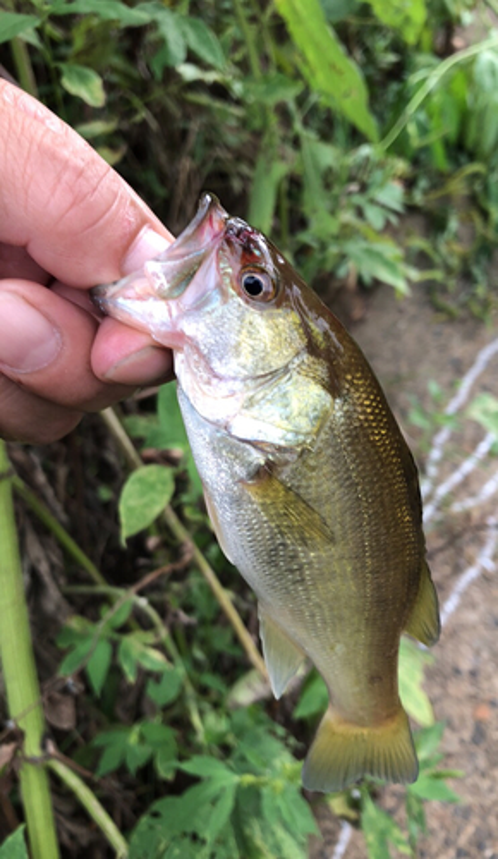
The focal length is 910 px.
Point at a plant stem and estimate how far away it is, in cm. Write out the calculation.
Location: (191, 547)
Edge pixels: (105, 409), (267, 677)
Size in the image = sqrt((267 - 105)^2 + (677 - 409)^2) = 313 px
True size: about 9.0 cm
Distance = focal length * true size / size in the image = 910 * 9.0 / 313 = 26.2 cm
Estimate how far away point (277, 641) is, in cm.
20.0
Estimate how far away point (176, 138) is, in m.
0.321
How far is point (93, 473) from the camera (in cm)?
28.9
